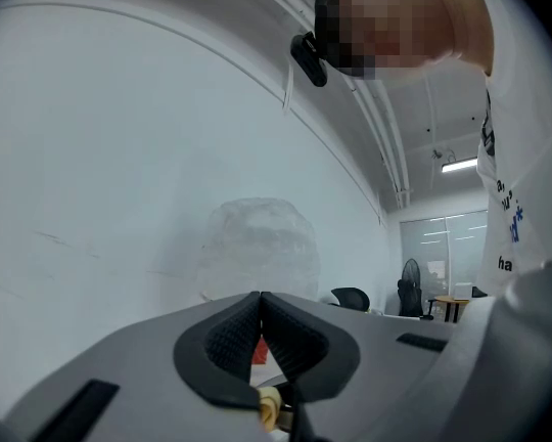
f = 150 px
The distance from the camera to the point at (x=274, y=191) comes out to 60 cm.
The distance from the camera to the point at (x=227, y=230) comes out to 23 cm.
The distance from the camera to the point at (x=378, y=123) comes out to 135 cm.
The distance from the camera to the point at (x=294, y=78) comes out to 100 cm.
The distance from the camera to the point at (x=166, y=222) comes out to 31 cm.
